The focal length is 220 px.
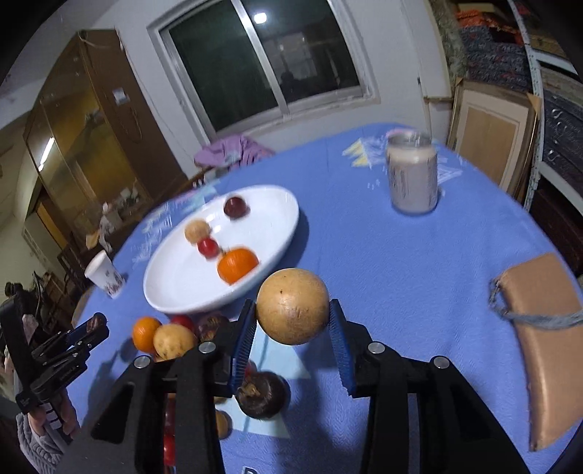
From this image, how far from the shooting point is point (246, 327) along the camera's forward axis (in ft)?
0.307

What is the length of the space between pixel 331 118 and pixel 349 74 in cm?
35.1

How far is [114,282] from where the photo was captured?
0.356 metres

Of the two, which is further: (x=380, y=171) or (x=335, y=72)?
(x=335, y=72)

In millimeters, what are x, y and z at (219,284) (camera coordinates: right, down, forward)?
(-91, 44, 267)

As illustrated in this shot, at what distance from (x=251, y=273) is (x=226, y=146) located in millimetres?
1056

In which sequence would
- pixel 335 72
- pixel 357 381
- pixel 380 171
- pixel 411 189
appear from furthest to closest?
pixel 335 72
pixel 380 171
pixel 411 189
pixel 357 381

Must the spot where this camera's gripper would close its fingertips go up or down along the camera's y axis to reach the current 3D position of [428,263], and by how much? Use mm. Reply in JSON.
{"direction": "up", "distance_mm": 22}

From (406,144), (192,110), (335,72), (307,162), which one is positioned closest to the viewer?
(406,144)

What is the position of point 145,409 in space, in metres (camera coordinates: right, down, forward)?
(-0.043, 0.047, 0.042)

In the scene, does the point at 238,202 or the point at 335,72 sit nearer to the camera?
the point at 238,202

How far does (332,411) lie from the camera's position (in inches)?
5.14

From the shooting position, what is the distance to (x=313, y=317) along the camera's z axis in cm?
11.2

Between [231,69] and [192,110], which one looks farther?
[192,110]

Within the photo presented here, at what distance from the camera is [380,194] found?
0.301 metres

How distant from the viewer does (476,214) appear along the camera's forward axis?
0.202 m

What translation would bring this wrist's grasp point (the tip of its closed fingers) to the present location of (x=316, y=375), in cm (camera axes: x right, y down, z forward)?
(1.7, 6.4, 2.8)

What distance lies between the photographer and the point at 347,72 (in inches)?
41.18

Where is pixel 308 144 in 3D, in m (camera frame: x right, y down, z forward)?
(0.040, -0.272, 0.543)

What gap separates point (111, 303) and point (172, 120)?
1329mm

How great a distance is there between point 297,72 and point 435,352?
1.503 metres

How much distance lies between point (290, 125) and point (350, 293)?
1.294 metres

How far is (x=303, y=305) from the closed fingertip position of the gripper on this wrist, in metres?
0.020

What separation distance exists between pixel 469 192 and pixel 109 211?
1.623 meters

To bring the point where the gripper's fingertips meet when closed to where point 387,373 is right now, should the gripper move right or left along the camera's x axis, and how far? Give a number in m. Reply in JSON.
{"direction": "right", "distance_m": 0.029}

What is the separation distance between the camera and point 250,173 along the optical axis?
52.5 centimetres

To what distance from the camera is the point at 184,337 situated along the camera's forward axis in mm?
176
